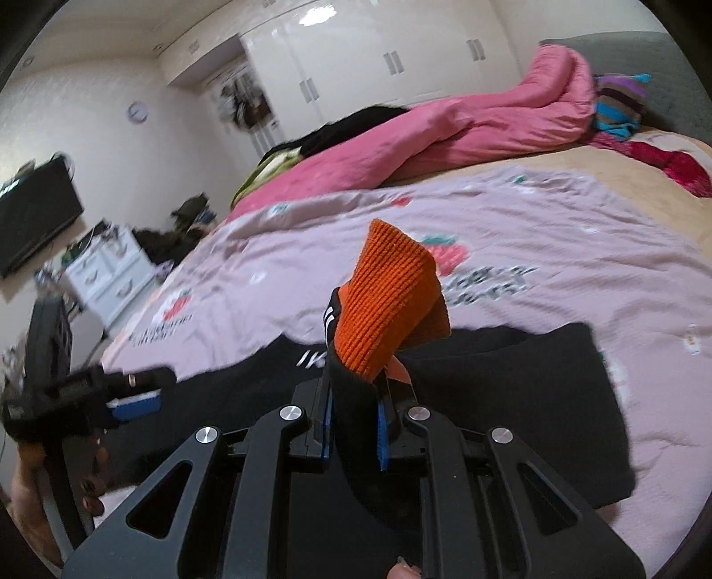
In terms of depth, which comes first from the camera: point [342, 384] or point [287, 258]? Reply in plain English. -> Point [342, 384], it seems.
farther from camera: point [536, 119] or point [461, 185]? Reply in plain English. -> I'd go with point [536, 119].
Farther one, point [407, 466] or point [491, 179]? Reply in plain English. -> Point [491, 179] is further away.
Is point [168, 110] in excess of 110 cm from the lens? Answer yes or no. -> Yes.
Between point [536, 119] and point [287, 258], what's the distance? Reply in plain English. -> roughly 95.7 cm
